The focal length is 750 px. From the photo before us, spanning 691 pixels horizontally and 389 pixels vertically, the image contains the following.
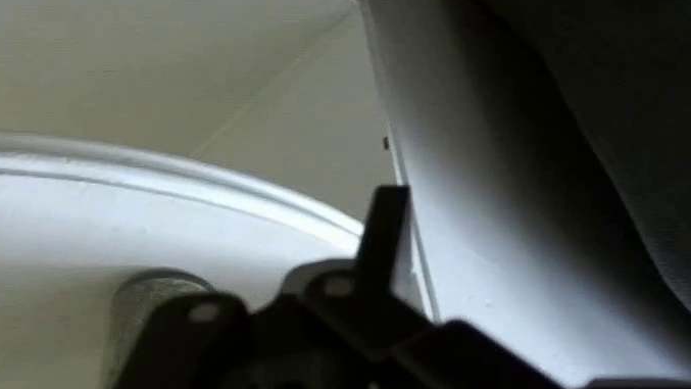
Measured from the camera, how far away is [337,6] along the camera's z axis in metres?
0.561

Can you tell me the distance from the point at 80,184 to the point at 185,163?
39 millimetres

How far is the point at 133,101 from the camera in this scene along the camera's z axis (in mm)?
603

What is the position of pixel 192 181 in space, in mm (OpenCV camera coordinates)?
(-60, -6, 317)

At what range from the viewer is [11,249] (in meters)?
0.323

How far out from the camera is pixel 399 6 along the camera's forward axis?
2.071ft

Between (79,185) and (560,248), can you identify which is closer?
(79,185)

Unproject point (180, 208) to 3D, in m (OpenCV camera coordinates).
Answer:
(-0.065, 0.005, 0.317)

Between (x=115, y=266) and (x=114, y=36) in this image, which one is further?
(x=114, y=36)

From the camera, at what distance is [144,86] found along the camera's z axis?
0.594 m

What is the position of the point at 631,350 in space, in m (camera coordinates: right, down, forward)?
(0.210, 0.116, 0.538)

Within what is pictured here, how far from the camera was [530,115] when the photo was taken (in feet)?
2.440

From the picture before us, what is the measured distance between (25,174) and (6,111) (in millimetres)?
331

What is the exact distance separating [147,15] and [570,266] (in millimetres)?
356

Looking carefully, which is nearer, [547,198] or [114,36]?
[114,36]

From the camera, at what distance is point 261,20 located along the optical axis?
1.846 ft

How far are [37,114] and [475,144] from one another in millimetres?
328

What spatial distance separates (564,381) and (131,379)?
352 millimetres

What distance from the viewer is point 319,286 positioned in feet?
0.385

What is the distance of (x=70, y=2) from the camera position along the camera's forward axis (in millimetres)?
542

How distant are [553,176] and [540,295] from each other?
0.228 meters

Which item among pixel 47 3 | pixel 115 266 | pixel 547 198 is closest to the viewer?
pixel 115 266

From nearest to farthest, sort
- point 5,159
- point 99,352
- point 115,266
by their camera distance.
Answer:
point 5,159 < point 115,266 < point 99,352
